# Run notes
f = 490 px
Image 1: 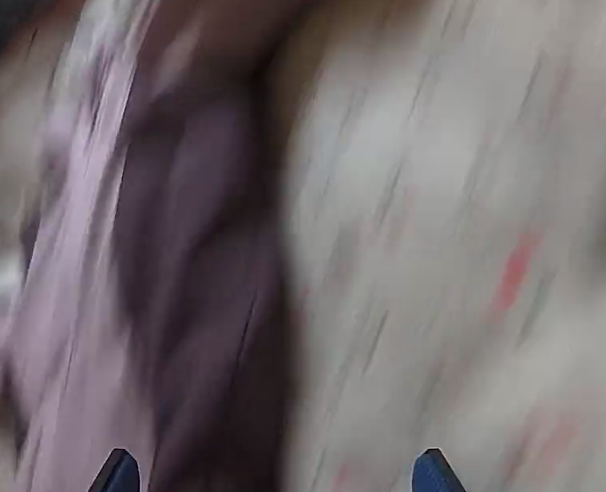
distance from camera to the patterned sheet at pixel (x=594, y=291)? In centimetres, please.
9.6cm

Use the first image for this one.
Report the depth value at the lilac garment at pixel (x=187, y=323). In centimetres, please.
19.6cm

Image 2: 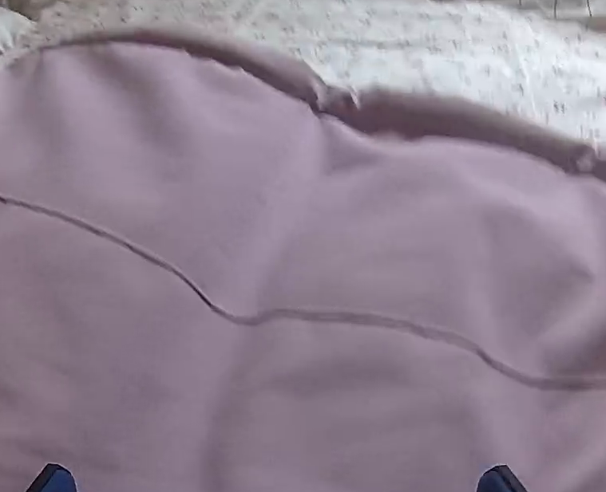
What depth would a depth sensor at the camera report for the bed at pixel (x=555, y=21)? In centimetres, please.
56.5cm

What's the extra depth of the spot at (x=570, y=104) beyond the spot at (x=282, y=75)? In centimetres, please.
14.1cm

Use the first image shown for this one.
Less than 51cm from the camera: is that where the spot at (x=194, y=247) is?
Yes

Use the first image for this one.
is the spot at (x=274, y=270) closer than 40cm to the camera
Yes

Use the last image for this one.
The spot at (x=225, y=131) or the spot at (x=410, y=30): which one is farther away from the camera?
The spot at (x=410, y=30)

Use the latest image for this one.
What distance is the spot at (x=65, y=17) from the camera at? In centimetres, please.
58.8cm

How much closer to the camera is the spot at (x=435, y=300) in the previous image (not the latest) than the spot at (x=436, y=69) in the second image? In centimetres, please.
31.0cm

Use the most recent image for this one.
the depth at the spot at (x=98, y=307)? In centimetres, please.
14.3cm

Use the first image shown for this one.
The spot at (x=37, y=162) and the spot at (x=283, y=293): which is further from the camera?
The spot at (x=37, y=162)

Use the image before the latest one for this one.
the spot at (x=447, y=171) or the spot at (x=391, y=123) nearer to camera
The spot at (x=447, y=171)

